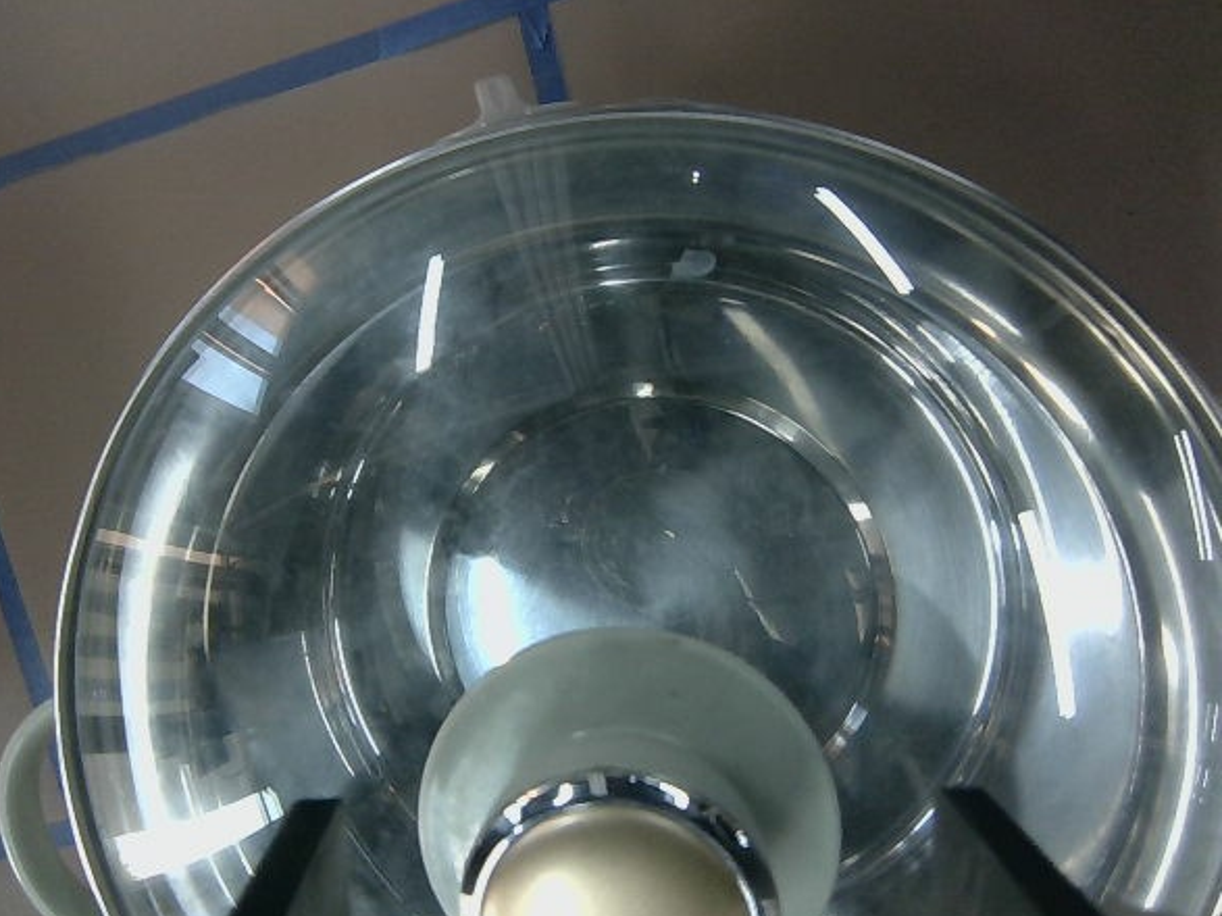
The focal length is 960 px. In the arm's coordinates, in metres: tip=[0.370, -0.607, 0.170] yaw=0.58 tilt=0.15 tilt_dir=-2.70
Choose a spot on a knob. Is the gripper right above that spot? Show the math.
Knob: at (615, 904)
Where the gripper would land: (633, 817)
Gap right in the picture ≈ 0.000 m
Gap up in the picture ≈ 0.001 m
Picture right, in the arm's axes = (cos(yaw), sin(yaw)) = (cos(0.58), sin(0.58)) = (0.836, 0.548)
Picture up, in the arm's axes = (-sin(yaw), cos(yaw)) = (-0.548, 0.836)
Move = gap right × picture right + gap up × picture up = 0.000 × (0.836, 0.548) + 0.001 × (-0.548, 0.836) = (-0.001, 0.001) m
Goal = tip + move = (0.370, -0.607) + (-0.001, 0.001) = (0.369, -0.606) m
Length of the move = √((-0.001)² + 0.001²) = 0.001 m
Lined up (within 0.02 m)? 0.001 < 0.02, so yes
